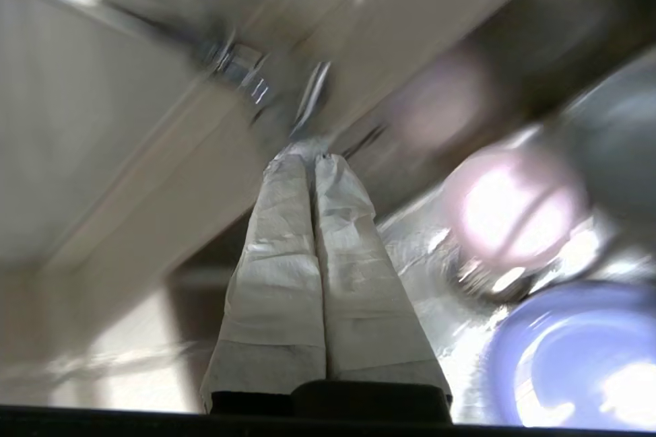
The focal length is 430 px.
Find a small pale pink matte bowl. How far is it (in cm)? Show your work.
Pixel: (513, 190)
Edge pixels: (465, 160), (559, 249)
Size in the image = √((559 - 465)² + (249 - 160)²) = 129 px
True size ≈ 12.0 cm
Distance from the camera = focal length × true size / size in the image = 430 × 12.0 / 129 = 40.0 cm
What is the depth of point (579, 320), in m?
0.388
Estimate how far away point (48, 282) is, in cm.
56.7
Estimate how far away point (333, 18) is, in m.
0.349
